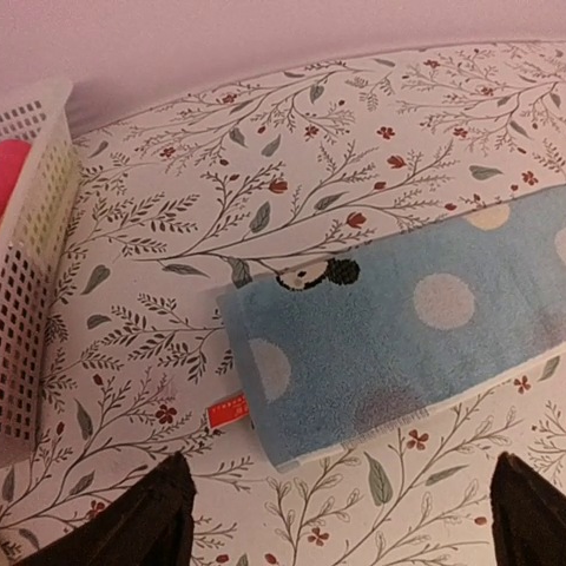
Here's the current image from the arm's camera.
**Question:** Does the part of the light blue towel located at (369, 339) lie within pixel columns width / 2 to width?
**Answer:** Yes.

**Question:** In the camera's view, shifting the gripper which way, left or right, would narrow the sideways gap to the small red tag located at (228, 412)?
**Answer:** Left.

